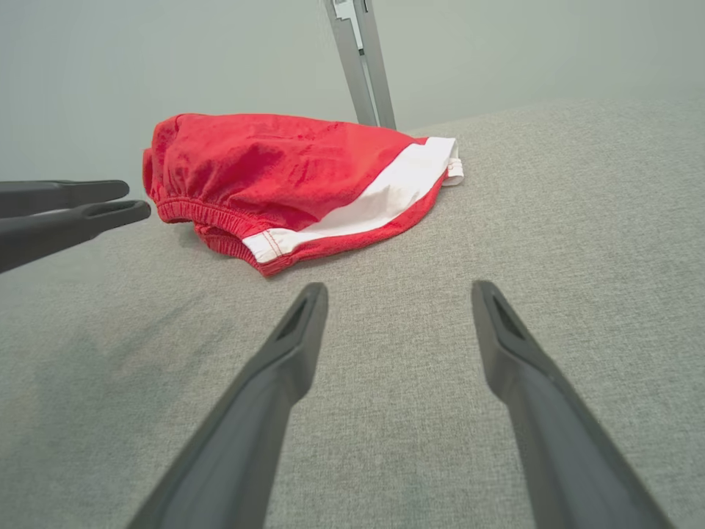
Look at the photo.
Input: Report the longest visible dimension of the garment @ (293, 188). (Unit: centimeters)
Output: I'd say 24.8 centimeters.
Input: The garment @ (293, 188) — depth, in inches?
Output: The camera is 10.6 inches from the garment @ (293, 188).
